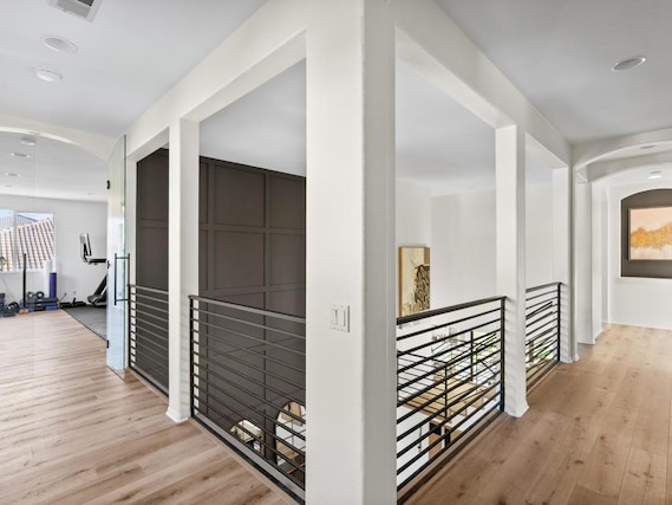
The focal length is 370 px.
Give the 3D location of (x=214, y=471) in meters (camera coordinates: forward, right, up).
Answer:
(1.97, -0.67, -1.20)

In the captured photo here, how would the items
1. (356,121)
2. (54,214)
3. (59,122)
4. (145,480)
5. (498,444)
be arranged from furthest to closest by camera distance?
(54,214) > (59,122) > (498,444) > (145,480) > (356,121)

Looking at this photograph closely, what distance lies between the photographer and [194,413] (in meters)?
2.59

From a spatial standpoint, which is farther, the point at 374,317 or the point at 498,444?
the point at 498,444

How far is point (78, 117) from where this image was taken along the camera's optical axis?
3.14 m

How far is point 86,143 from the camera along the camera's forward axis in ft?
11.5

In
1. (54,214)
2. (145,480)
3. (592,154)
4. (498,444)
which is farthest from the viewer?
(54,214)

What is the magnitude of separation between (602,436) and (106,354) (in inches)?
180

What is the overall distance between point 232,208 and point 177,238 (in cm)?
210

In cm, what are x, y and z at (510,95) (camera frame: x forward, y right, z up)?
(263, 123, 111)

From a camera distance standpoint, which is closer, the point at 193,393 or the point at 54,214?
the point at 193,393

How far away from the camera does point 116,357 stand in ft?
11.8

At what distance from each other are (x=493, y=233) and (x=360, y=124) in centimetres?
591

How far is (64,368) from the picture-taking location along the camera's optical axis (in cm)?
358

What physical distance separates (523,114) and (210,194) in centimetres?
332

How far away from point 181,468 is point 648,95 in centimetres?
415

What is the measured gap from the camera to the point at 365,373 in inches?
54.9

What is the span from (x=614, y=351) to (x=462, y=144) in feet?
10.8

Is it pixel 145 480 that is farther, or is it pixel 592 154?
pixel 592 154

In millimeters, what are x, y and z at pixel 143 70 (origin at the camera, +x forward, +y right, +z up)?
(2397, -1292, 1218)

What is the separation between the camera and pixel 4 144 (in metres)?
3.67

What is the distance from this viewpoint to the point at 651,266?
250 inches

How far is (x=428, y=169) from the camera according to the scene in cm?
527
